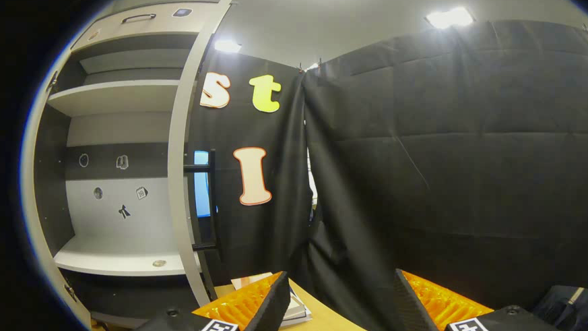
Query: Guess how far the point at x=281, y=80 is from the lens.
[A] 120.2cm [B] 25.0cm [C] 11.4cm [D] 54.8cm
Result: A
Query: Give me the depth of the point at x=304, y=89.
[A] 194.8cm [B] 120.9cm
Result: B
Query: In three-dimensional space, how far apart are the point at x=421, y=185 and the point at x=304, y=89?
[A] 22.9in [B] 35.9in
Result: B
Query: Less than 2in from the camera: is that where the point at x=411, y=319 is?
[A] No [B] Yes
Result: A
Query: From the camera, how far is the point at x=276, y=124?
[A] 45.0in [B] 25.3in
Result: A
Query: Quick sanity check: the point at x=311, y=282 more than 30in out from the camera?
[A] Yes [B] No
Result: A
